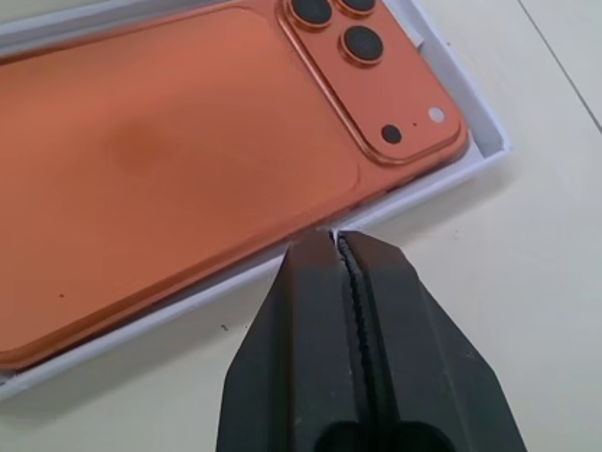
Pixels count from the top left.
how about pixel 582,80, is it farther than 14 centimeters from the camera yes
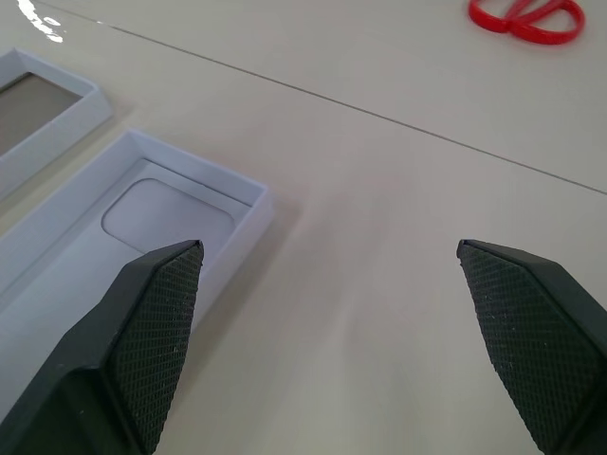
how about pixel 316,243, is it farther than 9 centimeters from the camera yes
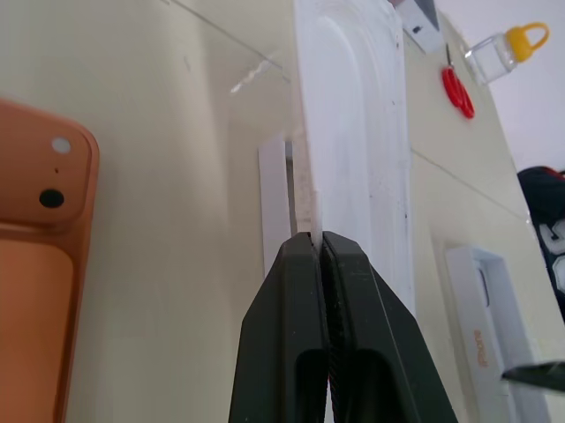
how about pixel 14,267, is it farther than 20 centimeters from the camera no
